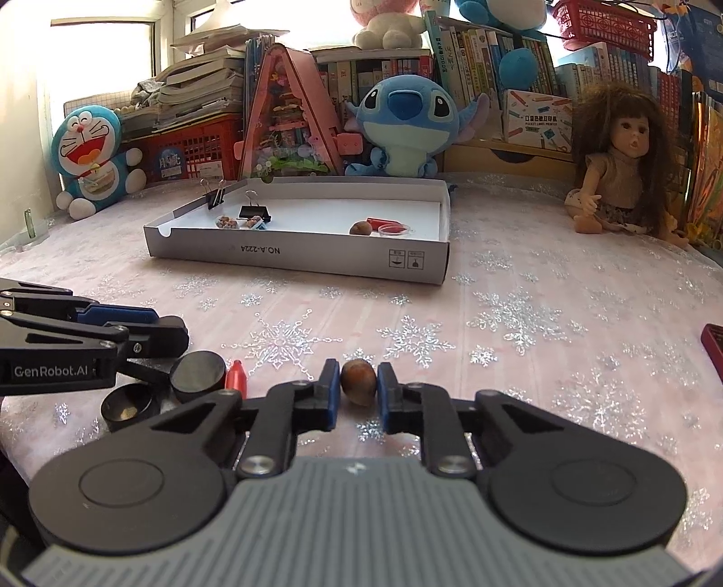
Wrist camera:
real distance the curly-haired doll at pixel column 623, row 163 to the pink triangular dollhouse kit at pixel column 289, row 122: 51.4 centimeters.
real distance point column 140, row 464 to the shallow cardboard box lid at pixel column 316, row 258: 22.8 centimeters.
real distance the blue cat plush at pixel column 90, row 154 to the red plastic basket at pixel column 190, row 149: 23.3 centimeters.
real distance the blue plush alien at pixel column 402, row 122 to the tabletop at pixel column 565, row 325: 33.7 centimeters.
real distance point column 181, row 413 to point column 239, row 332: 14.2 centimeters.
